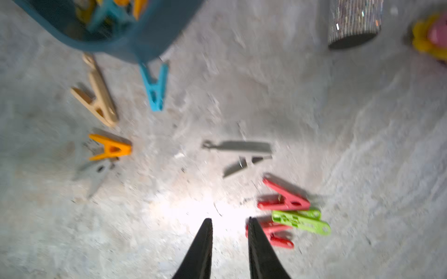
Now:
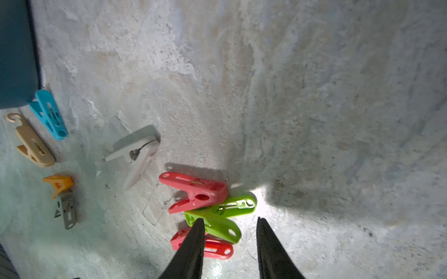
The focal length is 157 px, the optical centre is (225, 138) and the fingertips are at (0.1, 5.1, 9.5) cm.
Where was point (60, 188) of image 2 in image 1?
[114, 152]
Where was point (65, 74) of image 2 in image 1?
[200, 68]
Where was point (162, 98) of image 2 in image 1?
[287, 131]
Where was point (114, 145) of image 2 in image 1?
[221, 142]
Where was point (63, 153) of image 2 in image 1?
[137, 121]
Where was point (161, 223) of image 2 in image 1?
[230, 215]
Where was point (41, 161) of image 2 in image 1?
[110, 119]
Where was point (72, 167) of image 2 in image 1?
[140, 138]
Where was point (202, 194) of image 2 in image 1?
[296, 201]
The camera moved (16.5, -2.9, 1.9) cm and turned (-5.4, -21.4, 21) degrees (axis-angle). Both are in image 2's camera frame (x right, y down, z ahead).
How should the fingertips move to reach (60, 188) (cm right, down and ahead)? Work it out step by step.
Match in image 1: (114, 152)
Lens distortion: small
Without the rotation = (114, 152) rotated by (5.4, 21.4, -21) degrees = (193, 159)
Parallax in x = 193 - 60 = 133 px
Pixels from centre = 193 - 225 = -32 px
Depth = (focal length * move right - pixels from centre * move ahead) / parallax = (157 * 16.5 - (-32) * 1.9) / 133 = (2590.5 - (-60.8)) / 133 = 2651.3 / 133 = 19.9 cm
Right of the camera ~ -21.0 cm
Down from the camera ~ 6.0 cm
From the fingertips = (right, down, depth) - fingertips = (-21.0, 6.0, 19.9) - (0.1, 5.1, 9.5) = (-21.1, 0.9, 10.4) cm
Between the fingers? no
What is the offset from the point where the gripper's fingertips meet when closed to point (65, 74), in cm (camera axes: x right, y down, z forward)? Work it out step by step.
Match in image 1: (200, 68)
Lens distortion: small
Without the rotation = (200, 68) rotated by (5.4, 21.4, -21) degrees = (231, 55)
Parallax in x = 231 - 65 = 166 px
Pixels from centre = 231 - 225 = 6 px
Depth = (focal length * move right - pixels from centre * move ahead) / parallax = (157 * 16.5 - 6 * 1.9) / 166 = (2590.5 - 11.4) / 166 = 2579.1 / 166 = 15.5 cm
Right of the camera ~ -15.9 cm
Down from the camera ~ -5.8 cm
From the fingertips = (right, down, depth) - fingertips = (-15.9, -5.8, 15.5) - (0.1, 5.1, 9.5) = (-16.0, -10.9, 6.0) cm
Between the fingers? no
